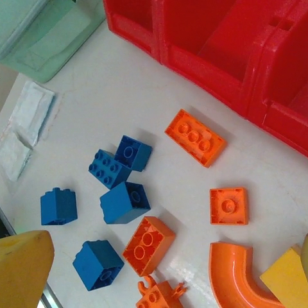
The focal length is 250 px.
The side-to-side move that centers the gripper on the orange flat brick seen at [194, 137] is 1.8 cm right.
Straight-line range from the fingertips to the yellow brick seen at [284, 276]: 11.7 cm.
For the fingertips to be even with the orange flat brick seen at [194, 137], the arm must advance 17.1 cm.
